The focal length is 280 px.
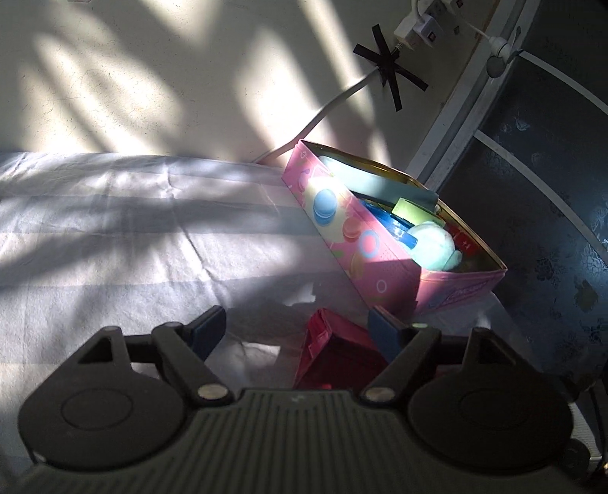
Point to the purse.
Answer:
(334, 357)

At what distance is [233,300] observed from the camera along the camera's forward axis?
8.62 inches

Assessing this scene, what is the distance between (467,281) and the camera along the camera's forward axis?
29.2cm

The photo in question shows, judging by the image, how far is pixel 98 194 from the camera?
0.240 m

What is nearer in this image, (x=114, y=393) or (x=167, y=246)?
(x=114, y=393)

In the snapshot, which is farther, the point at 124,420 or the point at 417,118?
the point at 417,118

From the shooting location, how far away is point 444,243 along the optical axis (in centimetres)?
27.9

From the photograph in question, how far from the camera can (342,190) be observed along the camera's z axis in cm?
32.4

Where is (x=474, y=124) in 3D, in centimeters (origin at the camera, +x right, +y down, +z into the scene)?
(44.6, -30.1, 56.1)

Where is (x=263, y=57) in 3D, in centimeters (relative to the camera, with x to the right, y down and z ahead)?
(-4.7, -26.5, 33.7)

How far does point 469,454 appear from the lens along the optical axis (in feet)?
0.118

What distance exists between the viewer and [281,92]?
0.392 metres

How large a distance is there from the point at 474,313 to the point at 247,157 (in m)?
0.443

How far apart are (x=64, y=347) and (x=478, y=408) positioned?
204mm

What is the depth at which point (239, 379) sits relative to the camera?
0.168 meters

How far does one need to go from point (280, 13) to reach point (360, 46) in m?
0.157

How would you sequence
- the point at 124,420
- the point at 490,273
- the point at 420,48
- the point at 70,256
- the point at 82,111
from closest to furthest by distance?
the point at 124,420 → the point at 70,256 → the point at 82,111 → the point at 490,273 → the point at 420,48

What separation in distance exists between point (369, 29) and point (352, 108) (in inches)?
6.24
